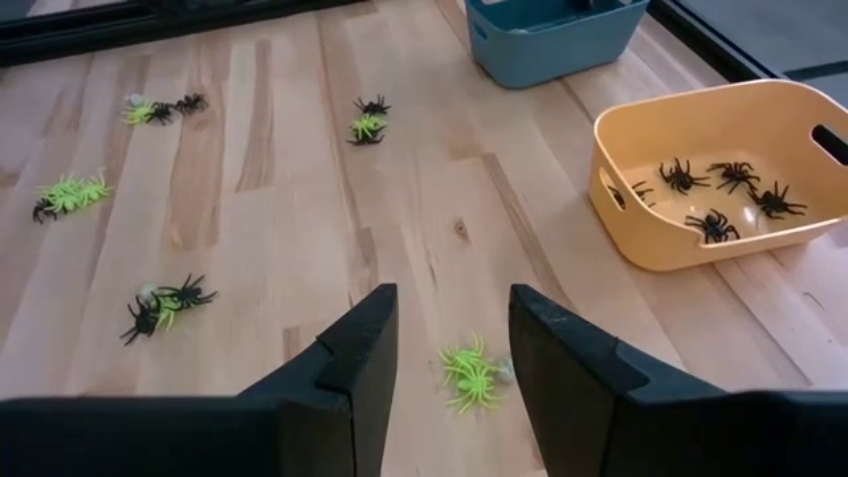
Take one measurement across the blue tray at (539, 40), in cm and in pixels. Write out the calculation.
Actual span ~ 14.1 cm
Edges: (471, 43), (627, 43)
Span in pixels = 627 - 471 = 156 px
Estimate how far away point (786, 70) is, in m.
1.701
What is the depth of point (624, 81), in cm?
38.9
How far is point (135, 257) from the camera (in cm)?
30.7
